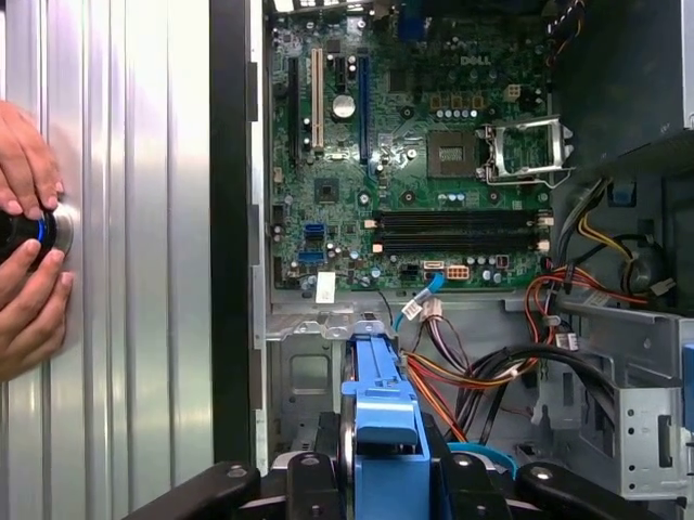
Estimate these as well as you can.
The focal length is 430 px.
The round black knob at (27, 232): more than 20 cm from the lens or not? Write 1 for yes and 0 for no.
1
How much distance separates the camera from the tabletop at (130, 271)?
40 cm
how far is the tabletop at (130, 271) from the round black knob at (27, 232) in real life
9 cm
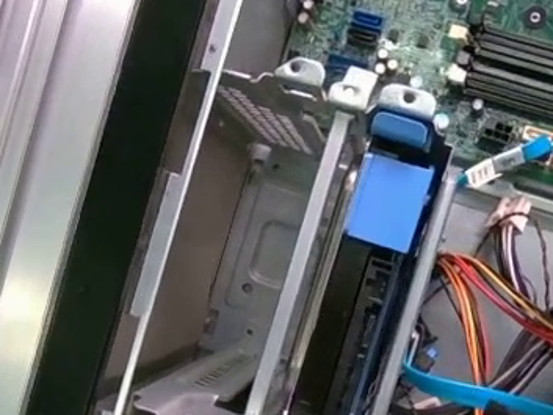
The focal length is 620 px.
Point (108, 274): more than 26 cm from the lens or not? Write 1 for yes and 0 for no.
0
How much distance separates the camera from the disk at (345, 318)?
19 cm
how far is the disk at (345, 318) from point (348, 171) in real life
5 cm
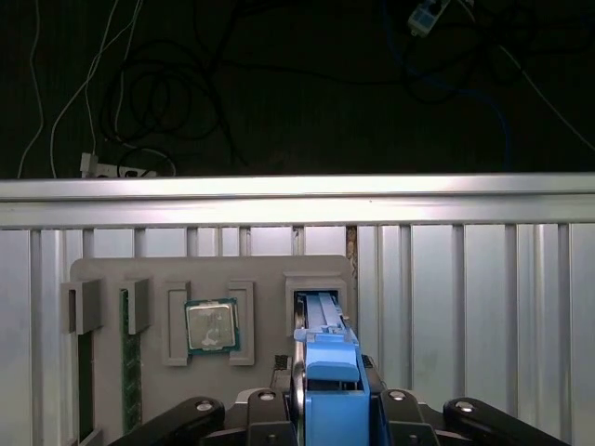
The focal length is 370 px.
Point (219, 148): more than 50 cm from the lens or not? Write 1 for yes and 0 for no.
1
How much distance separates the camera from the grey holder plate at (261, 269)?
27 cm
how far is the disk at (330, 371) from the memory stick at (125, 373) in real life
19 cm
